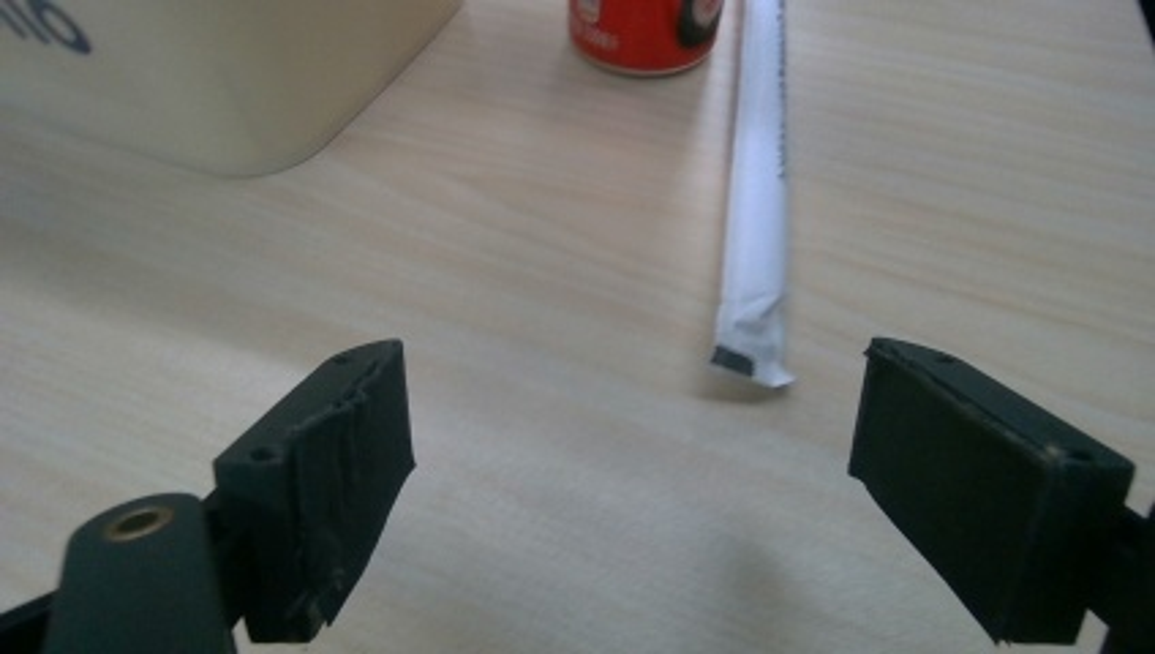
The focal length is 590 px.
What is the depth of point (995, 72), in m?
0.224
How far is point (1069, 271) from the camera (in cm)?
17.1
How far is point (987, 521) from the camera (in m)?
0.069
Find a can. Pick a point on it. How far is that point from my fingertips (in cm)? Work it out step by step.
Where the fingertips would meet: at (623, 361), depth ~ 11.2 cm
Can: at (646, 31), depth ~ 19.9 cm
Ahead = object depth - fingertip depth = 19.9 - 11.2 = 8.7 cm
Right of the fingertips ~ 1.5 cm
Down from the fingertips ~ -10.6 cm
Distance = sqrt(ahead**2 + right**2 + down**2) = sqrt(8.7**2 + 1.5**2 + (-10.6)**2) = 13.8 cm
